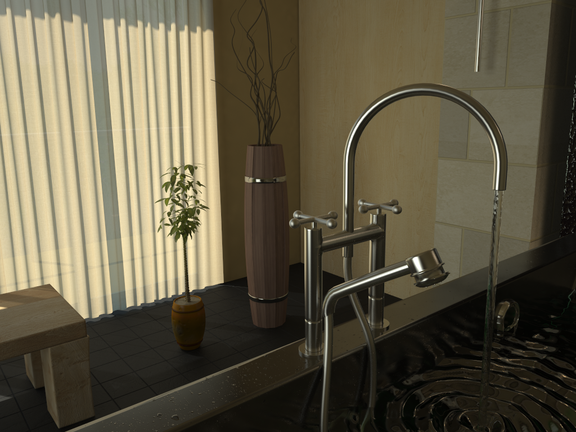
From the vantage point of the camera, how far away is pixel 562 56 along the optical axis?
198 cm

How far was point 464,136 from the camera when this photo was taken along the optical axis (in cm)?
222

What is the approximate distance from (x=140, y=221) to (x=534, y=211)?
2049 mm

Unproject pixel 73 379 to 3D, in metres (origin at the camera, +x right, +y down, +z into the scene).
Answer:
(-0.80, 0.64, 1.87)

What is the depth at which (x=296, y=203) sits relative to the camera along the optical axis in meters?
3.68

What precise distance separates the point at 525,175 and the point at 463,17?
73 centimetres

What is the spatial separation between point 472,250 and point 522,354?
3.99 ft

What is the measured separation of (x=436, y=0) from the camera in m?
2.60

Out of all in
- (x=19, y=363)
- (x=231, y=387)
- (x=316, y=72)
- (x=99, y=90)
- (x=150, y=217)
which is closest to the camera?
(x=231, y=387)

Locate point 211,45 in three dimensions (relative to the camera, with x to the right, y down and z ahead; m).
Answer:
(-0.46, -0.98, 3.02)

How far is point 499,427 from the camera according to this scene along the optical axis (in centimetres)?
84

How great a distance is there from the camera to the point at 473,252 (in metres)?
2.26

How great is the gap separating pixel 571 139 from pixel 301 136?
1977mm

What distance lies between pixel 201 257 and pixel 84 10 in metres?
1.55

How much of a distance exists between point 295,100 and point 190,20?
945mm

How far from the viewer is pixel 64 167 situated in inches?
102

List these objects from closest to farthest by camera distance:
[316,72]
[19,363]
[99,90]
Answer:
[19,363] → [99,90] → [316,72]

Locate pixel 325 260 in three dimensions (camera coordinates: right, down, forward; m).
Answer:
(0.27, 0.37, 3.56)

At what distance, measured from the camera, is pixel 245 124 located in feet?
10.8

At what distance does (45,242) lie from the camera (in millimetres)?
2579

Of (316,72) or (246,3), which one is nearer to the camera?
(246,3)

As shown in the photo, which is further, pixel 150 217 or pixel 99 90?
pixel 150 217

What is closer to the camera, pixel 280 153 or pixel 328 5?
pixel 280 153
